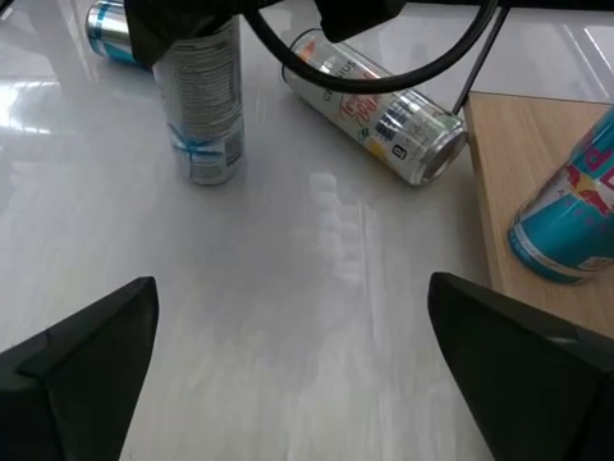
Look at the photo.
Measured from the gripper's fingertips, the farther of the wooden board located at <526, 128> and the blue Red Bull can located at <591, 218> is the wooden board.
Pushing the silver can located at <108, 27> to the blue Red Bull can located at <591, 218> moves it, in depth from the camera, closer
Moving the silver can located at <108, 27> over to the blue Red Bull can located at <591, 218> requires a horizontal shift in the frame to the right.
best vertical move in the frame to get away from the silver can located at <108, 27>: down
